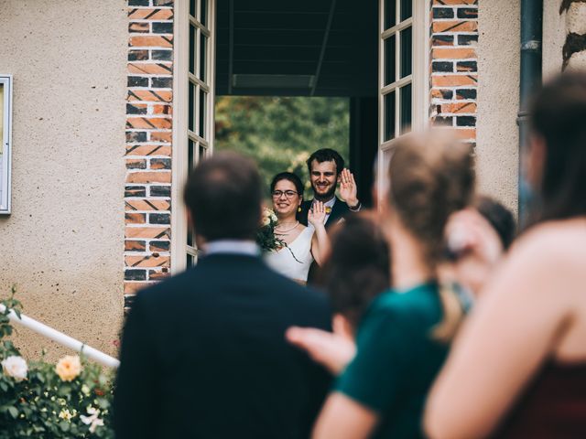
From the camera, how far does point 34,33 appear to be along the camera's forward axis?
574cm

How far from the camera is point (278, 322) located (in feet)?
7.93

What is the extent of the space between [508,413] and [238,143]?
27.4 m

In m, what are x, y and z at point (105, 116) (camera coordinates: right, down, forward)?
(-1.09, -0.60, 5.70)

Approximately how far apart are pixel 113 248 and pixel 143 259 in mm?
192

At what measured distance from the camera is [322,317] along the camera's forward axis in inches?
98.6

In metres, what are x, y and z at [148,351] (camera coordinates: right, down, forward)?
(-0.35, 0.32, 2.37)

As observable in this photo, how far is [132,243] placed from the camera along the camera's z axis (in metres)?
5.61

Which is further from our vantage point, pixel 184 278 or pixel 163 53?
pixel 163 53

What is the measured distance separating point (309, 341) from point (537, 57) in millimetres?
3580

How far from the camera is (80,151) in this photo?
5.69 metres

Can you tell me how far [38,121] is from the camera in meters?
5.71

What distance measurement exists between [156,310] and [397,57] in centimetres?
390

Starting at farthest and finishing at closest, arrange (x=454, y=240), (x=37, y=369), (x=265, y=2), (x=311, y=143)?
(x=311, y=143)
(x=265, y=2)
(x=37, y=369)
(x=454, y=240)

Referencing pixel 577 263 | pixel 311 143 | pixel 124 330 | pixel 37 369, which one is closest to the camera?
pixel 577 263

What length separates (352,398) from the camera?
6.63ft

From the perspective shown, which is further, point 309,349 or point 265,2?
point 265,2

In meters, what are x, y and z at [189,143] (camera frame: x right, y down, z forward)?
(-0.62, -0.45, 5.83)

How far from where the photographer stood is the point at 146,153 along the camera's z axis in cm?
564

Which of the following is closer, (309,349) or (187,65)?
(309,349)

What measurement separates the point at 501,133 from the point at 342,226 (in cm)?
321

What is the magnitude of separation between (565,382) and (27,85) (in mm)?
4606

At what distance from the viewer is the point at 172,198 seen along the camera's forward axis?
5.63 metres
